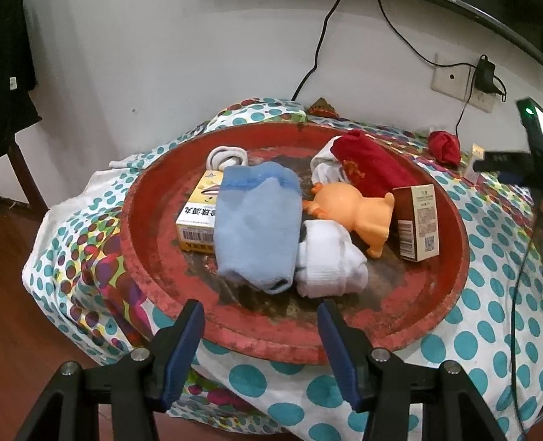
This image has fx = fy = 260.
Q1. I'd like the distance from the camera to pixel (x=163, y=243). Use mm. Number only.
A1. 212

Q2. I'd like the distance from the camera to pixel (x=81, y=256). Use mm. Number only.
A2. 327

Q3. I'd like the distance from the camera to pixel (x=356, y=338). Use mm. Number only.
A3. 81

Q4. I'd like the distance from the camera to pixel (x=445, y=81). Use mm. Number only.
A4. 385

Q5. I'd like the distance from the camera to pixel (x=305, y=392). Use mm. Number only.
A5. 131

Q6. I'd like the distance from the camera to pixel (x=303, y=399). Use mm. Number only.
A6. 131

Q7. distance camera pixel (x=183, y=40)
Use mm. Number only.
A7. 459

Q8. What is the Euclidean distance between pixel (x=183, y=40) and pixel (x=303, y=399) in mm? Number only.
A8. 661

